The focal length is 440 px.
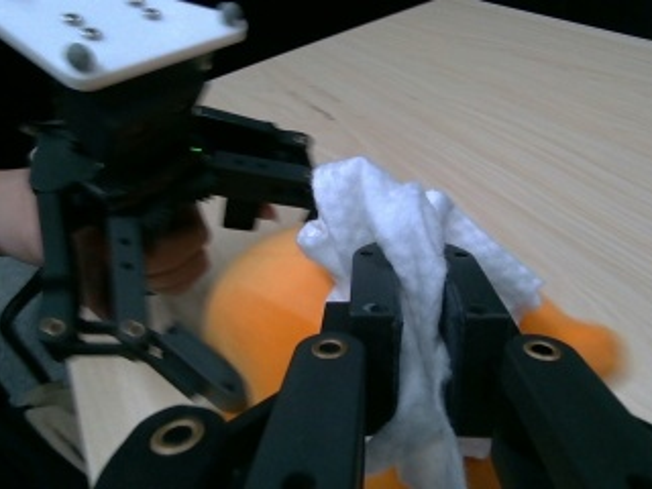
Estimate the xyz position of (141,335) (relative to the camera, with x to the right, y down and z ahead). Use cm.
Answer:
(-6.0, 3.0, 15.1)

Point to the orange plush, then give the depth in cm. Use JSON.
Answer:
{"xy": [259, 306], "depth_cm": 10.1}

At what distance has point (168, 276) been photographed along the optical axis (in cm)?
22.5

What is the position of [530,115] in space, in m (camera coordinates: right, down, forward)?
(0.181, -0.114, 0.375)

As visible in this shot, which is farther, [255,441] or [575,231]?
[575,231]

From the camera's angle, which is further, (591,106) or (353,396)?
(591,106)

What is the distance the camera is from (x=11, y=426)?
33.8 centimetres

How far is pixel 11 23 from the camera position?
0.425 ft

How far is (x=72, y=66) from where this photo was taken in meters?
0.124

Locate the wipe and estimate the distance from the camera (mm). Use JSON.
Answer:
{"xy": [412, 245], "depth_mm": 93}

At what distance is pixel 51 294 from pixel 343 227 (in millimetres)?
106

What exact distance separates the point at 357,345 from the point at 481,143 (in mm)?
329

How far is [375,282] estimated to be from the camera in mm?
83

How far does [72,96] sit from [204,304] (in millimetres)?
163

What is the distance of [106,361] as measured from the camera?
0.869 ft

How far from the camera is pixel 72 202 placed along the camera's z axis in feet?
0.569

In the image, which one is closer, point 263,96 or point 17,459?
point 17,459

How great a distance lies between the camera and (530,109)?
383 mm

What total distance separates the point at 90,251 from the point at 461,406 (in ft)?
0.530
